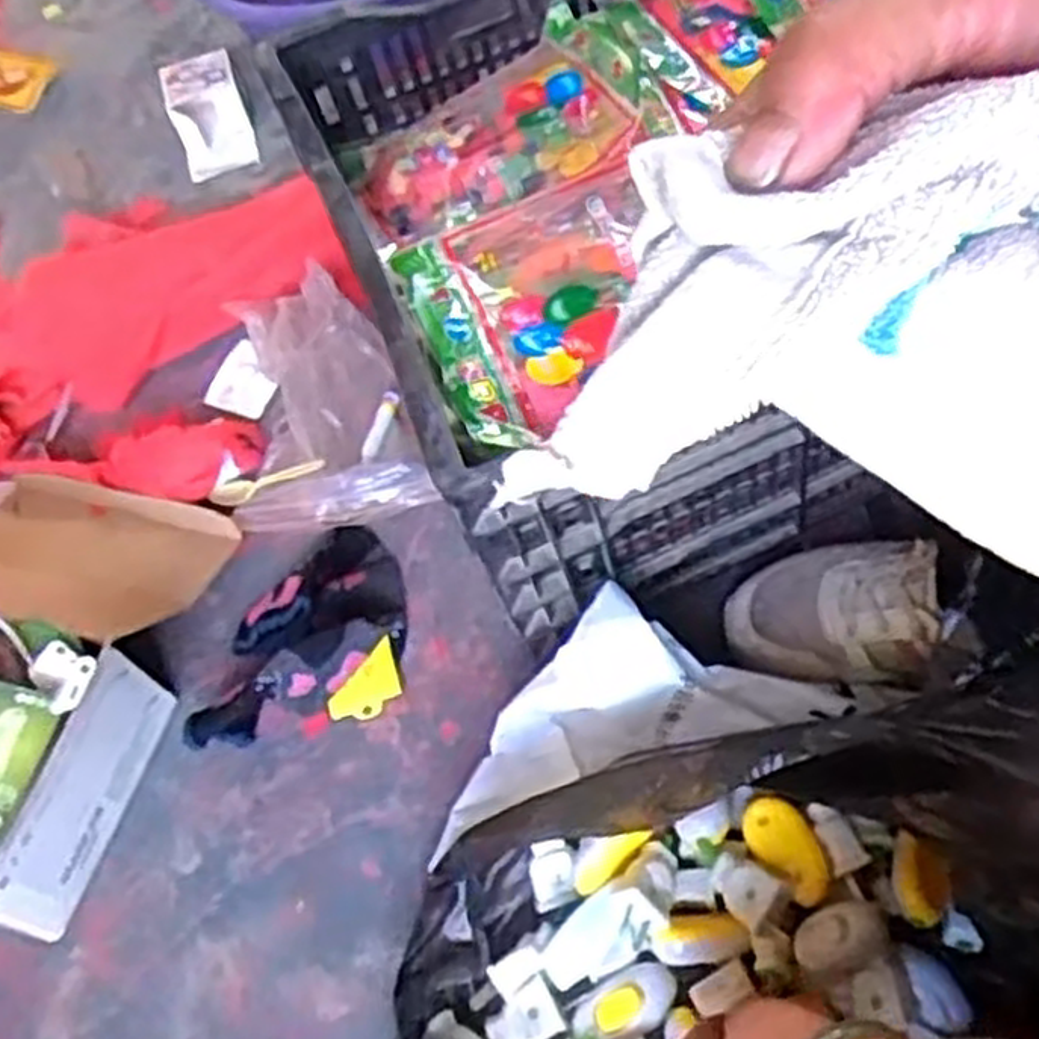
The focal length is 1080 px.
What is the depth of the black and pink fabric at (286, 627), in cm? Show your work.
Edge pixels: (189, 744), (393, 554)
Real size ≈ 18.3 cm
Size in the image = √((393 - 189)² + (744 - 554)²) = 279 px
Depth = focal length × real size / size in the image = 1080 × 18.3 / 279 = 70.8 cm
